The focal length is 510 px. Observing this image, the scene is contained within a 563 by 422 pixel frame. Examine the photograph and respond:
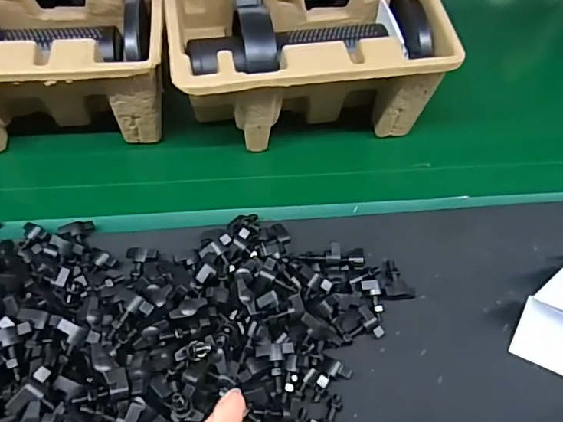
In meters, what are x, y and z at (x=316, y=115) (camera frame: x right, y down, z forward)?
(0.033, -0.090, 0.479)

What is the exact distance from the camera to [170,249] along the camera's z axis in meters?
0.404

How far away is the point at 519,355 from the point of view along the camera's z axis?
38.8 centimetres

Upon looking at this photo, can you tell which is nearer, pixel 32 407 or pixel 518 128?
pixel 32 407

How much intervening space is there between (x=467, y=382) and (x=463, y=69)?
4.790 ft

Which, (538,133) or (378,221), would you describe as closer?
(378,221)

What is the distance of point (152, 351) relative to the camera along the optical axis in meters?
0.324

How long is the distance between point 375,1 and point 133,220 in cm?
28.1

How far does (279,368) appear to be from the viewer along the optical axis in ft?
1.128

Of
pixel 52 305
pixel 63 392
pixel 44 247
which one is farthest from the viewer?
pixel 44 247

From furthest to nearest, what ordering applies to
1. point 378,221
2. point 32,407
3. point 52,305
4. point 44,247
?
point 378,221, point 44,247, point 52,305, point 32,407

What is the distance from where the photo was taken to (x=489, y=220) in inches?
17.06

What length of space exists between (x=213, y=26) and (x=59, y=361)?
0.307 m

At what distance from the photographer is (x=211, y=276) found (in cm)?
36.0

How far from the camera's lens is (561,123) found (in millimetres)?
775

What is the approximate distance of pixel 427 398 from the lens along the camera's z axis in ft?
1.201

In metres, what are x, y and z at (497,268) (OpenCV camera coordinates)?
(0.174, 0.046, 0.419)

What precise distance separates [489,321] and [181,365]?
0.234 meters

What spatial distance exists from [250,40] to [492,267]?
26.6cm

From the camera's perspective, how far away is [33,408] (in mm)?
258

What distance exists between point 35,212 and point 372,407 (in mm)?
364

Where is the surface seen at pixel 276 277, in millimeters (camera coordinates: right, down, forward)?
(-4, 48, 372)

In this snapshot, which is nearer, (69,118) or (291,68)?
(291,68)
